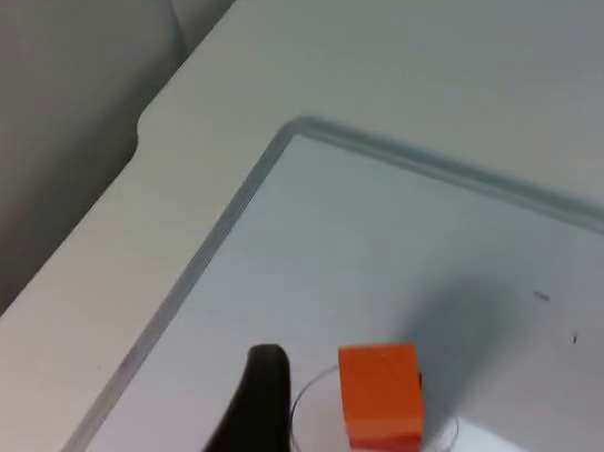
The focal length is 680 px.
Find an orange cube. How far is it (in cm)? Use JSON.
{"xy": [383, 404], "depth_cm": 42.8}
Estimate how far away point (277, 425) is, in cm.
8.5
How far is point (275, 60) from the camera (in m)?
0.766
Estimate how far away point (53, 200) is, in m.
0.747
